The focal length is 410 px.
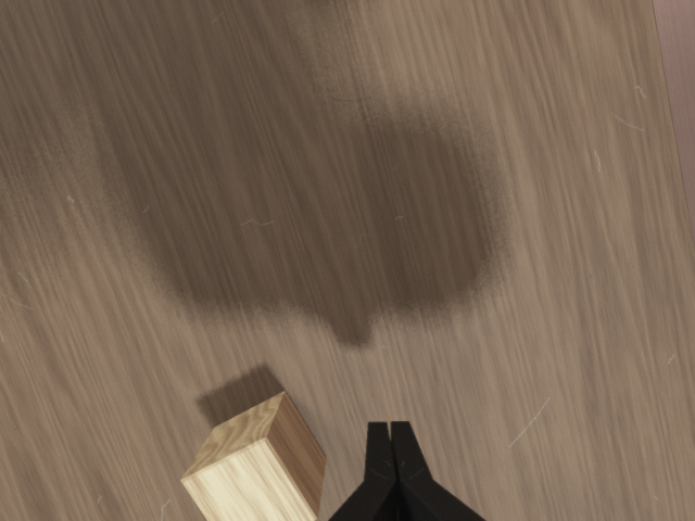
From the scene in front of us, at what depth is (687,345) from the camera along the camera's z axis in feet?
0.532

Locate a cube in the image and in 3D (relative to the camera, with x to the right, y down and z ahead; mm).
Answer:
[258, 467], at (-30, 70, 140)

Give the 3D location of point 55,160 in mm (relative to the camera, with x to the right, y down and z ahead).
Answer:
(-113, -39, 161)

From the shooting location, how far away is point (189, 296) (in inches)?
6.60

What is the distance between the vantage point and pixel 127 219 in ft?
0.537

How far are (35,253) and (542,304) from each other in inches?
8.01

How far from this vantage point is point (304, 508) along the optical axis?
0.141 metres

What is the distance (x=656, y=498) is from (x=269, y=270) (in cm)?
18.6

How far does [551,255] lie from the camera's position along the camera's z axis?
6.26 inches

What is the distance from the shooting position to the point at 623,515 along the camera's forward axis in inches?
6.88

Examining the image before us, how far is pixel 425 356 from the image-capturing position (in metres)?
0.167

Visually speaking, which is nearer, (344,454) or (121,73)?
(121,73)

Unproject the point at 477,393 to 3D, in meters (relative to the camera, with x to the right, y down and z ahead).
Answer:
(0.053, 0.054, 0.169)

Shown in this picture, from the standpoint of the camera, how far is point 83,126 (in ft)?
0.521

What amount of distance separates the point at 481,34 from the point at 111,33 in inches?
5.32

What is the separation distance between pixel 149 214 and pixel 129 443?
10.0 cm

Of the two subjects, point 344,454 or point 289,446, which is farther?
point 344,454

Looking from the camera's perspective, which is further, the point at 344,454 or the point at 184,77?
the point at 344,454
